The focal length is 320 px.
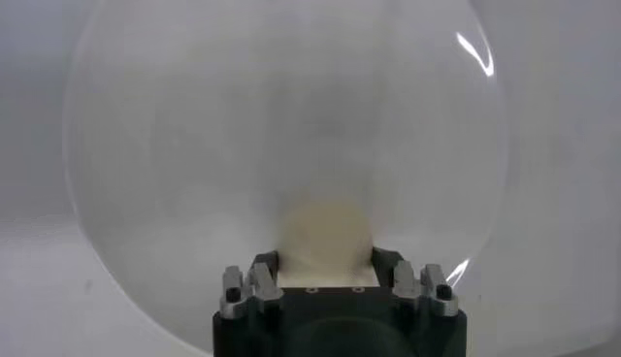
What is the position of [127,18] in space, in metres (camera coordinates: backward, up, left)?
(-0.188, 0.098, 0.110)

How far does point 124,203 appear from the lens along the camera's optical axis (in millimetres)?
201

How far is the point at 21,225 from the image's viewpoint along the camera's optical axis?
0.194m

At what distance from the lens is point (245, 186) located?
0.225 meters

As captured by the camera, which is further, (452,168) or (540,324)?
(540,324)

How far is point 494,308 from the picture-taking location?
299 millimetres

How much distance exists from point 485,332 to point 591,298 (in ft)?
0.450

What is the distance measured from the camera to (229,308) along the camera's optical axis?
0.481 feet

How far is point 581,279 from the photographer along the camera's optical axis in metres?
0.328

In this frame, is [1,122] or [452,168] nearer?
[1,122]

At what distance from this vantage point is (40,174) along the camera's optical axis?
19.4 cm

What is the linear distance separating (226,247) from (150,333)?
0.077 meters

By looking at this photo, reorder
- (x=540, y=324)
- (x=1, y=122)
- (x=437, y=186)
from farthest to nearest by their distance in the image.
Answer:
1. (x=540, y=324)
2. (x=437, y=186)
3. (x=1, y=122)

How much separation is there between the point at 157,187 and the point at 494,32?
0.983 ft

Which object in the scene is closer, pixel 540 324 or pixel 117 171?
pixel 117 171

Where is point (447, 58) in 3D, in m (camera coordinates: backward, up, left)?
(-0.255, 0.101, -0.108)

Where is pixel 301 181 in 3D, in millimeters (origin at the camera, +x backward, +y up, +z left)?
(-236, 2, 9)

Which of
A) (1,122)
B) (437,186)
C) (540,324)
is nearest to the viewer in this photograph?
(1,122)

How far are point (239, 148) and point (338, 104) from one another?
0.080m

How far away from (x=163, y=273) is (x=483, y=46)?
0.298 meters

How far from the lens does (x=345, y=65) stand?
0.236m

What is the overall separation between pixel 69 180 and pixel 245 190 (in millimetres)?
104

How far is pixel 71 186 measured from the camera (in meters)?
0.186
